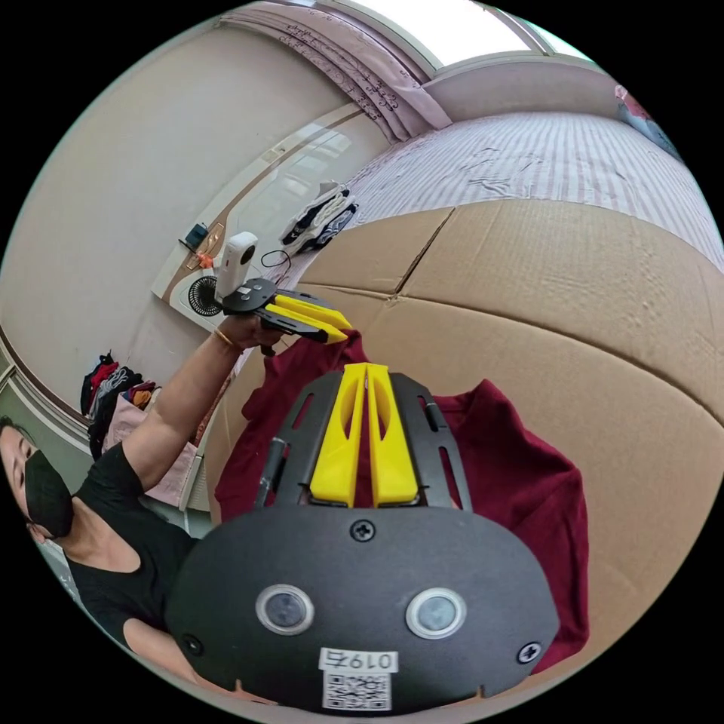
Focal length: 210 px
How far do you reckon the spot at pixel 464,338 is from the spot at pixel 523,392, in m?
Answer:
0.078 m
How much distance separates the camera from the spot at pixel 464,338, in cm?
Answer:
19.4 cm
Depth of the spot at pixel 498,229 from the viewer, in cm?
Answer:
21.5 cm
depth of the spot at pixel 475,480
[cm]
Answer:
12.9 cm
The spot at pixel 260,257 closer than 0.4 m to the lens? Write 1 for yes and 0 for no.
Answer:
0
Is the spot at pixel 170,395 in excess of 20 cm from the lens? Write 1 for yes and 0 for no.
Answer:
1
